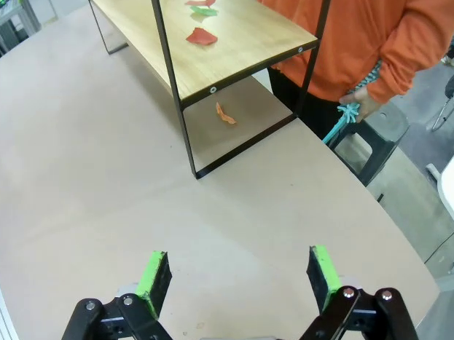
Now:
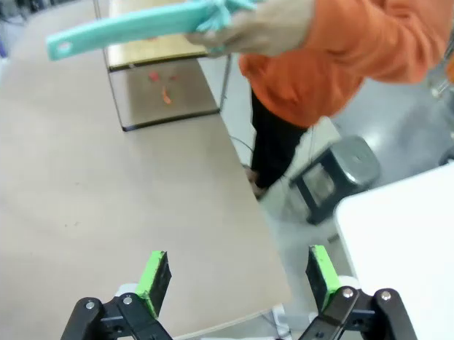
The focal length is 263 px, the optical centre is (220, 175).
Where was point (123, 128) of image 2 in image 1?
[196, 174]
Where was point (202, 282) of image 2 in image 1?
hidden
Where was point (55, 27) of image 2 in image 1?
[26, 71]
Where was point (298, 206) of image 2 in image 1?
hidden
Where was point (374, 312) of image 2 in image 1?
on the gripper
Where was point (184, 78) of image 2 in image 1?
[233, 86]
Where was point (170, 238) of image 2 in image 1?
hidden
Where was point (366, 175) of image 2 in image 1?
[395, 130]
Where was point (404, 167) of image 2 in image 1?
[414, 107]
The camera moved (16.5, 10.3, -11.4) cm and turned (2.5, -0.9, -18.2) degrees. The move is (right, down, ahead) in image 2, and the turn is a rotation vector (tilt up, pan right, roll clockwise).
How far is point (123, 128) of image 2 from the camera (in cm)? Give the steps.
In image 1: (196, 174)
Lens distortion: too large to triangulate
Depth by eye ≈ 49.6 cm
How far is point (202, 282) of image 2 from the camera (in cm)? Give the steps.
In image 1: hidden, so can't triangulate
Depth by eye ≈ 38.3 cm
